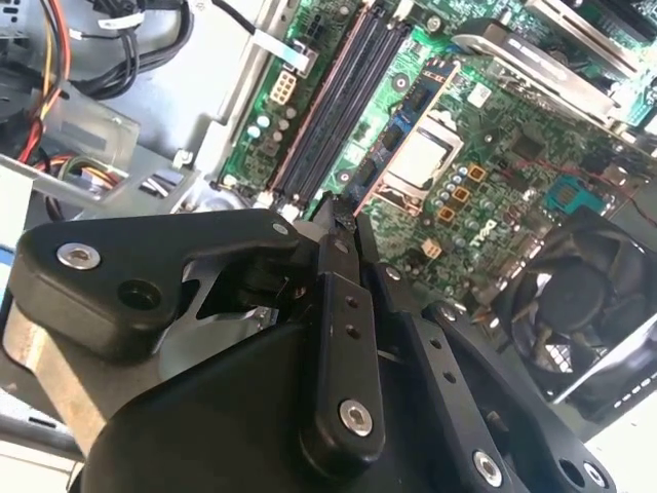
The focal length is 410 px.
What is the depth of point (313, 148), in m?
0.28
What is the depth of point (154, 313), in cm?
6.8
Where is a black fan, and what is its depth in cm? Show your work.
Pixel: (585, 298)
Opposite edges: (515, 348), (637, 243)
Apparent size = sqrt((637 - 515)^2 + (348 - 243)^2) = 161 px
Real size: about 9.0 cm
Distance = focal length * real size / apparent size = 410 * 9.0 / 161 = 22.9 cm
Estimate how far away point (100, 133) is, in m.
0.24
